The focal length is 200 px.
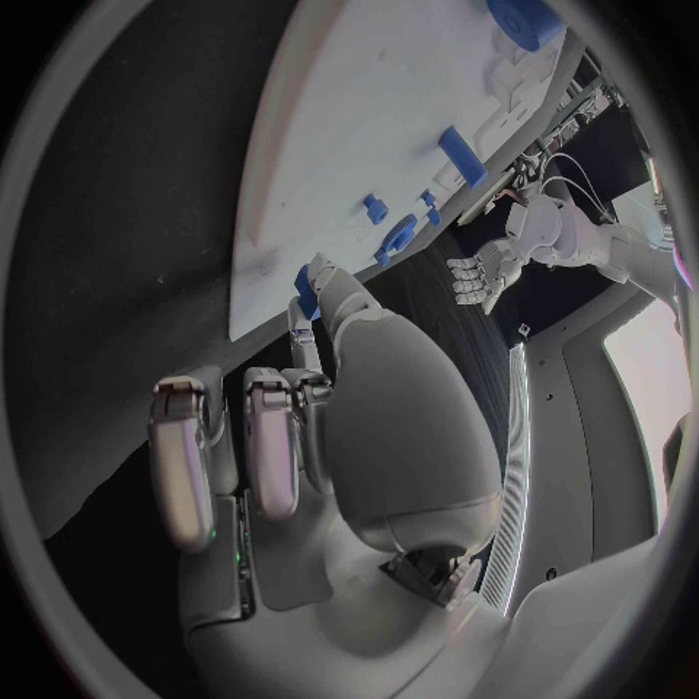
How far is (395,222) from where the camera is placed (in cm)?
23.5

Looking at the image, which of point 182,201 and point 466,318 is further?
point 466,318

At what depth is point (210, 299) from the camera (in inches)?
4.42

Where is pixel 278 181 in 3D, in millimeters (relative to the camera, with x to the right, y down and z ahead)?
(-24, -51, 61)

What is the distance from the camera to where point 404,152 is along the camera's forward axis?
0.094 m

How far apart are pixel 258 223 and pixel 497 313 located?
11.329 ft

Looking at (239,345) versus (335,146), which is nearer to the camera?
(335,146)

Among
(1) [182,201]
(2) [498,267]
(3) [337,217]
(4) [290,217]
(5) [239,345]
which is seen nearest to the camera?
(1) [182,201]

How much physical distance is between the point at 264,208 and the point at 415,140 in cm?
9.7

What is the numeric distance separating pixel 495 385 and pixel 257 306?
239.6 centimetres

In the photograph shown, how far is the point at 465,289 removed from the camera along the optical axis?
0.352 m

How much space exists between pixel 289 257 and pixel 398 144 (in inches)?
3.78

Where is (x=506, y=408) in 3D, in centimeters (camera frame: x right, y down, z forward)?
(192.8, 54.7, 181.4)

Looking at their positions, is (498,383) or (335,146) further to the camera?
(498,383)

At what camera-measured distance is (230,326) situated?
0.156 m

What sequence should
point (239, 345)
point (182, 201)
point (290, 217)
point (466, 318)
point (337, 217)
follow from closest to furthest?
point (182, 201)
point (290, 217)
point (337, 217)
point (239, 345)
point (466, 318)

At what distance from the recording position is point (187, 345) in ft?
0.413

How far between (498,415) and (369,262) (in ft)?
6.908

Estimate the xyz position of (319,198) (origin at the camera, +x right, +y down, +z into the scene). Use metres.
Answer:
(-0.012, -0.061, 0.087)

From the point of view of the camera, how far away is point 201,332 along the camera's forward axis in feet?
0.428

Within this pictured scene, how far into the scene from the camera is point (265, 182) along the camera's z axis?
0.199ft

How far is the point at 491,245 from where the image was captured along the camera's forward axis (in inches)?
12.88

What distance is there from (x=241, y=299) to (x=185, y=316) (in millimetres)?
43
